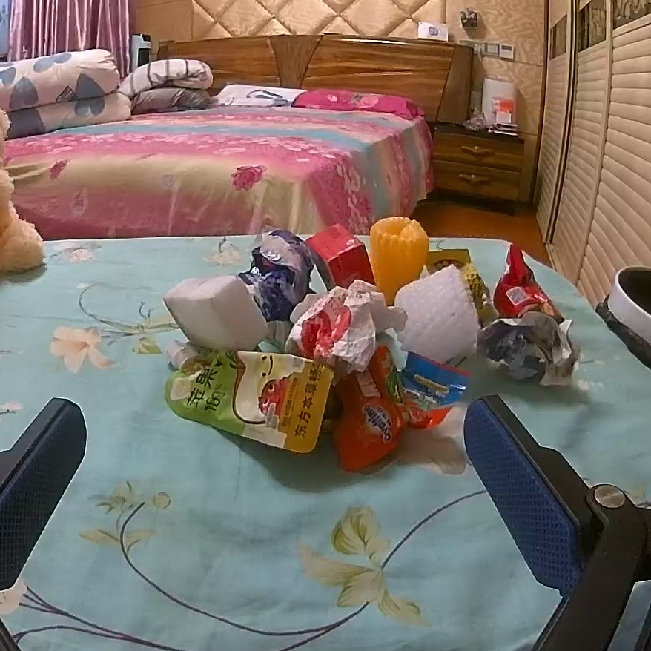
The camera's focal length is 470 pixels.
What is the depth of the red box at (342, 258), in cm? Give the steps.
Physical span: about 4.0 cm
Endpoints: (319, 269), (365, 249)
Span in the image = sqrt((365 - 319)^2 + (269 - 249)^2) = 50 px
Distance from the camera = focal length * physical span / span in the image = 470 * 4.0 / 50 = 37.6 cm
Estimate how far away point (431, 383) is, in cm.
28.8
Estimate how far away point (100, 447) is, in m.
0.27
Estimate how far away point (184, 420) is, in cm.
29.7
